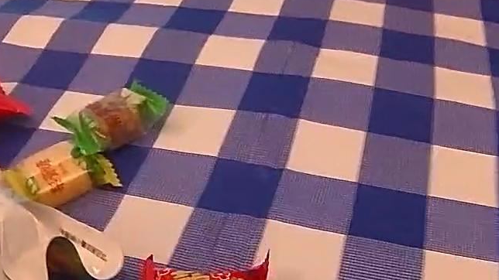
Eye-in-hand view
[request] real length of the green-edged snack bag at [118, 117]?
(A) 1.6 inches
(B) 1.0 inches
[reply] A
[request] Depth of the green-edged snack bag at [118, 117] from the viewer?
(A) 17.0 inches
(B) 5.0 inches
(C) 31.2 inches
(D) 9.2 inches
[reply] D
